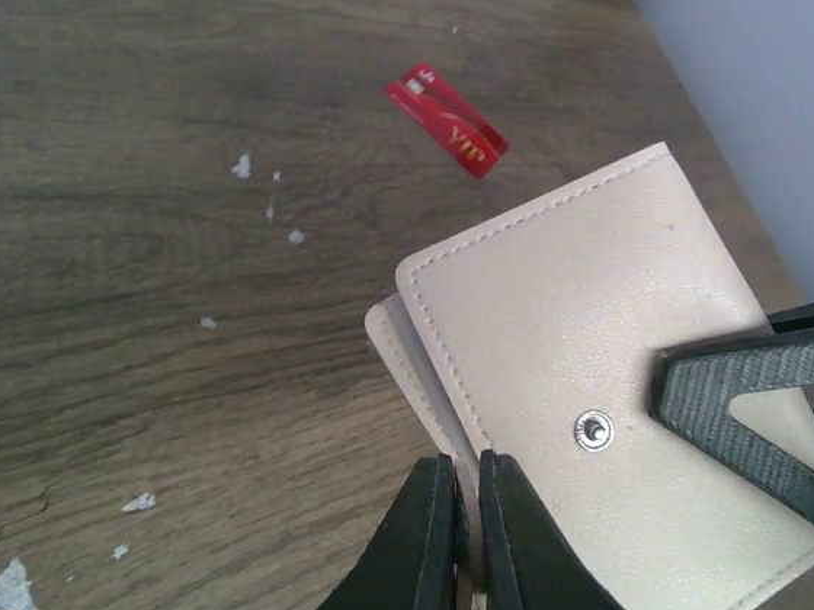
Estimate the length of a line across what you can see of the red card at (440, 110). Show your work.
True span ≈ 8.5 cm
Edges: (403, 75), (495, 162)
Span in the image = √((495 - 403)² + (162 - 75)²) = 127 px
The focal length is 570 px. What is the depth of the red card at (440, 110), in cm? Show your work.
Distance = focal length × true span / span in the image = 570 × 8.5 / 127 = 38.1 cm
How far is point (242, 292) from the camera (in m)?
0.260
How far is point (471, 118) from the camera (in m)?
0.401
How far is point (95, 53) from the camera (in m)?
0.273
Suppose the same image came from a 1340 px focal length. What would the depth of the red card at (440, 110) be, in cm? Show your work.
Distance = focal length × true span / span in the image = 1340 × 8.5 / 127 = 89.7 cm
